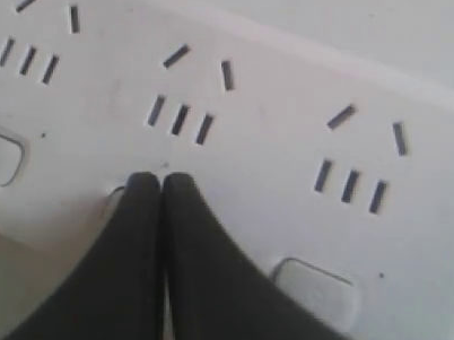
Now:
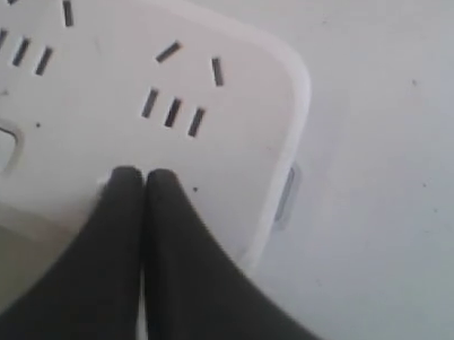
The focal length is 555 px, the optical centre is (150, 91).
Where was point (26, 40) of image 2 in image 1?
[185, 106]
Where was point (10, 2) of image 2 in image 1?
[166, 66]
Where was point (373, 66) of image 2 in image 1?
out of view
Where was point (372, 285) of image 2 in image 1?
out of view
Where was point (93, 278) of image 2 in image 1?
on the gripper
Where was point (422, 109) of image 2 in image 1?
out of view
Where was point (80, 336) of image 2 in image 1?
on the gripper
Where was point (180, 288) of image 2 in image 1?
on the gripper
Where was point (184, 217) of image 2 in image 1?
on the gripper
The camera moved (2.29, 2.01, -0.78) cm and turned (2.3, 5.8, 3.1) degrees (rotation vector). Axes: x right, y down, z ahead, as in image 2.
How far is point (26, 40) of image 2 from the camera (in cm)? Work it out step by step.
Match in image 1: (185, 106)
Lens distortion: small
With the camera's turn undone = (185, 106) rotated by (-2.3, -5.8, -3.1) degrees = (130, 128)
Shift in x = 130 − 26 = 104 px
Pixels from centre = 130 − 150 = -20 px
Depth = (focal length × move right − pixels from centre × move ahead) / shift = (555 × 2.29 − (-20) × (-0.78)) / 104 = (1270.95 − 15.6) / 104 = 1255.35 / 104 = 12.1 cm
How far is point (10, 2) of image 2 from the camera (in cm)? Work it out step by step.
Match in image 1: (166, 66)
Lens distortion: small
With the camera's turn undone = (166, 66) rotated by (-2.3, -5.8, -3.1) degrees = (109, 89)
Shift in x = 109 − 10 = 99 px
Pixels from centre = 109 − 150 = -41 px
Depth = (focal length × move right − pixels from centre × move ahead) / shift = (555 × 2.29 − (-41) × (-0.78)) / 99 = (1270.95 − 31.98) / 99 = 1238.97 / 99 = 12.5 cm
